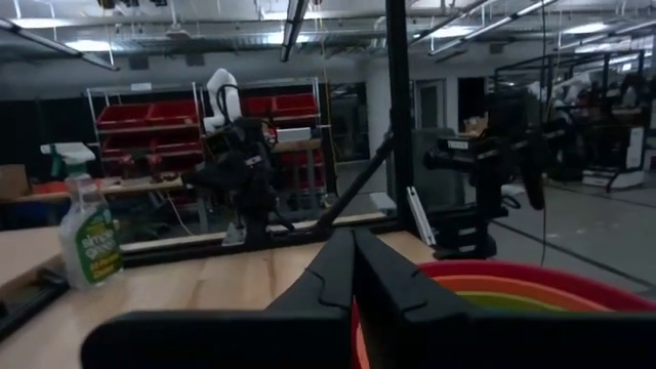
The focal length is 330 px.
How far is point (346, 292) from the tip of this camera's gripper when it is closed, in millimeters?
45

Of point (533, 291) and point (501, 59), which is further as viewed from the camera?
point (501, 59)

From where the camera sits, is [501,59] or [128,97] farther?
[501,59]

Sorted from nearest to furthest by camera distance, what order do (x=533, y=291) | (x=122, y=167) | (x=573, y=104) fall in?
(x=533, y=291)
(x=122, y=167)
(x=573, y=104)

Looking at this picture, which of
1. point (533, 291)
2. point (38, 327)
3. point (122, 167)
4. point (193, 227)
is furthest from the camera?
point (193, 227)

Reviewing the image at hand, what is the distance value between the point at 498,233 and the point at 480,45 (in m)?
3.489

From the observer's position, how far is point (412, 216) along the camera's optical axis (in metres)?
0.804

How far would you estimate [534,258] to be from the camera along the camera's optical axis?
2.525 meters

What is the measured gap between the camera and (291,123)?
3.817 m

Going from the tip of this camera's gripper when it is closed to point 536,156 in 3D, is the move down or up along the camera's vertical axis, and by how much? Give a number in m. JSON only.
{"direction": "up", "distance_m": 0.086}

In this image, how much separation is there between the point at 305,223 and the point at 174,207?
2985 millimetres

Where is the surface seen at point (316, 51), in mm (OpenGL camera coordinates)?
(-217, 2081, -5088)

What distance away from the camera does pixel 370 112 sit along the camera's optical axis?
5077 millimetres

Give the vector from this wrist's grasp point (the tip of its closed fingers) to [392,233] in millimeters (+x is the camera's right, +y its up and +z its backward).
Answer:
(142, -94, -707)

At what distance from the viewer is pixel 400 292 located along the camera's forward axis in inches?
2.60

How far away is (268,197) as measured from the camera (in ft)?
2.434

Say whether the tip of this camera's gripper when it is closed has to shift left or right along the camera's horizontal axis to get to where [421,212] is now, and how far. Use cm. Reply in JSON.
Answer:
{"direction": "right", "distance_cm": 20.3}

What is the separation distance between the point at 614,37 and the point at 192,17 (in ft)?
19.608

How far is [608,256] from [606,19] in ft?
13.934

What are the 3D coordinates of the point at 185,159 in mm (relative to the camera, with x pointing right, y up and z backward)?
(-1580, 303, -3598)

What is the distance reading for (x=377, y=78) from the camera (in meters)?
5.123

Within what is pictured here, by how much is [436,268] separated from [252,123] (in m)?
0.469

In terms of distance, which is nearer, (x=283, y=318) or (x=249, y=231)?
(x=283, y=318)

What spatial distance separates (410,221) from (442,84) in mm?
4985

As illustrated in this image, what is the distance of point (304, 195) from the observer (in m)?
3.517

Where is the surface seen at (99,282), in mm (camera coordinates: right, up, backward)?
(-445, -184, -635)

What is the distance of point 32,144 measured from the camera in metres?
3.480
